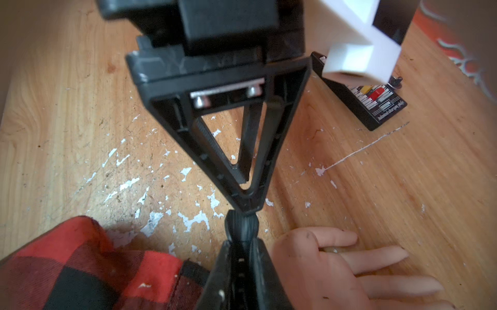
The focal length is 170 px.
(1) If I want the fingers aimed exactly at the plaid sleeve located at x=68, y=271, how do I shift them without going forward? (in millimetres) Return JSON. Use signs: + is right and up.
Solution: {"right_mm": -113, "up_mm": -27}
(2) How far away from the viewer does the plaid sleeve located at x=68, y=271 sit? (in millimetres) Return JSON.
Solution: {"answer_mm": 112}
